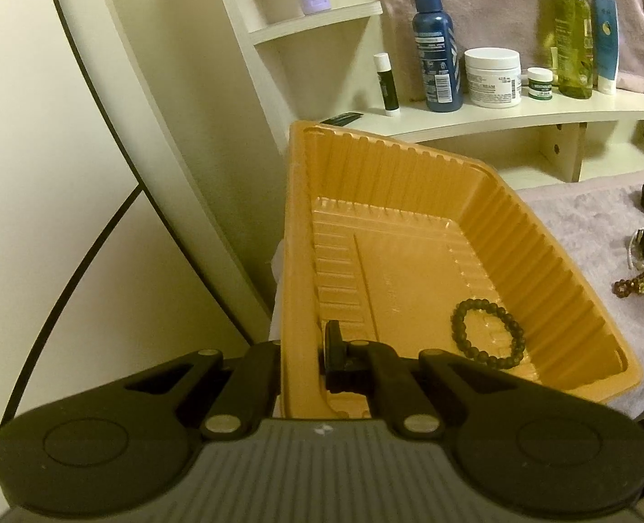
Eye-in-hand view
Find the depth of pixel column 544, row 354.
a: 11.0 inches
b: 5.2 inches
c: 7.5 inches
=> c: 7.5 inches
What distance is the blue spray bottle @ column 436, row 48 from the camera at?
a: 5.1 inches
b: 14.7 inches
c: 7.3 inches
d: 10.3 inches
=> d: 10.3 inches
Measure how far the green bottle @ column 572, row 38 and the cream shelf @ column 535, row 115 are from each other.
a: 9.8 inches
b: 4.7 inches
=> b: 4.7 inches
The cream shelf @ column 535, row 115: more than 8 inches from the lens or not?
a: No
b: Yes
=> b: Yes
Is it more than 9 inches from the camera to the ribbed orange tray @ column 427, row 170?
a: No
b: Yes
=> b: Yes
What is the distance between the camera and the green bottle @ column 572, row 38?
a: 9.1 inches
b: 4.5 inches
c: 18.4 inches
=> a: 9.1 inches
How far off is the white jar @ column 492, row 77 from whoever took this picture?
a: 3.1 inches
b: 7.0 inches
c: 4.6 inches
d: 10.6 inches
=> d: 10.6 inches
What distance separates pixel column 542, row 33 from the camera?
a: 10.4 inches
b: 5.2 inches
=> a: 10.4 inches
